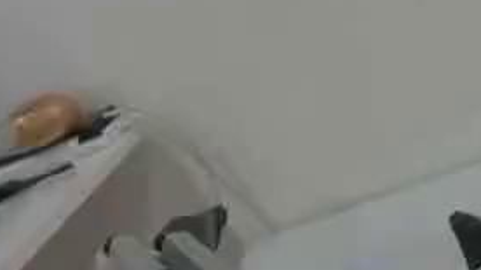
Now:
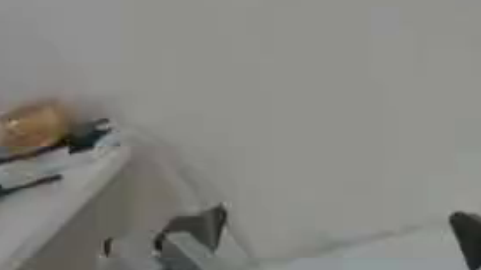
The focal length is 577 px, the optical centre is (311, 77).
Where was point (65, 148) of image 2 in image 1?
[74, 139]
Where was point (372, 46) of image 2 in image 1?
[362, 3]
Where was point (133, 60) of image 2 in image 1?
[130, 45]
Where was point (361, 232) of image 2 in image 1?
[373, 189]
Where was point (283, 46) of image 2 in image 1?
[274, 14]
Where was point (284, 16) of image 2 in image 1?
out of view
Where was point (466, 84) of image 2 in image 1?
[460, 30]
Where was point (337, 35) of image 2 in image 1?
out of view
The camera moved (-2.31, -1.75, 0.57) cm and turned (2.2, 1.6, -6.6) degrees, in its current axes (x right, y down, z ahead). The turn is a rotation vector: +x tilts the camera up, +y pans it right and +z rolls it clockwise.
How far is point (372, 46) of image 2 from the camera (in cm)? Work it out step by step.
Match in image 1: (362, 3)
Lens distortion: small
With the camera's turn undone = (362, 3) rotated by (-2.2, -1.6, 6.6) degrees = (352, 31)
Shift in x = 352 − 372 = -20 px
Pixels from centre = 352 − 311 = 41 px
Depth = (focal length × move right − pixels from centre × move ahead) ÷ shift = (577 × (-2.31) − 41 × 0.57) ÷ (-20) = (-1332.87 − 23.37) ÷ (-20) = -1356.24 ÷ (-20) = 67.8 cm
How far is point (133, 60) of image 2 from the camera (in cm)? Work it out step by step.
Match in image 1: (130, 45)
Lens distortion: small
With the camera's turn undone = (130, 45) rotated by (-2.2, -1.6, 6.6) degrees = (116, 45)
Shift in x = 116 − 133 = -17 px
Pixels from centre = 116 − 311 = -195 px
Depth = (focal length × move right − pixels from centre × move ahead) ÷ shift = (577 × (-2.31) − (-195) × 0.57) ÷ (-17) = (-1332.87 − (-111.15)) ÷ (-17) = -1221.72 ÷ (-17) = 71.9 cm
